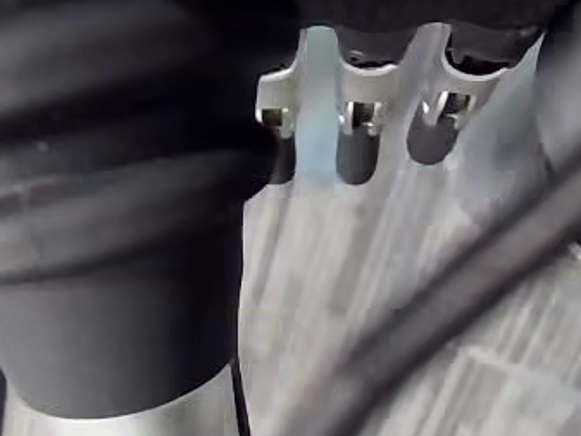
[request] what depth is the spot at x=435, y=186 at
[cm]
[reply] 60.2 centimetres
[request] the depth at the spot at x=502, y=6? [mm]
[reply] 97 millimetres
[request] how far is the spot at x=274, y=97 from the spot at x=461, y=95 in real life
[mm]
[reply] 57 millimetres
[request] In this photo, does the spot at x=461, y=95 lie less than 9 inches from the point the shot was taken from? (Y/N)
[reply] Y
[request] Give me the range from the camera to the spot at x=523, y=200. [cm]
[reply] 8.4 centimetres
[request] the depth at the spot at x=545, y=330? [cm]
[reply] 55.3 centimetres
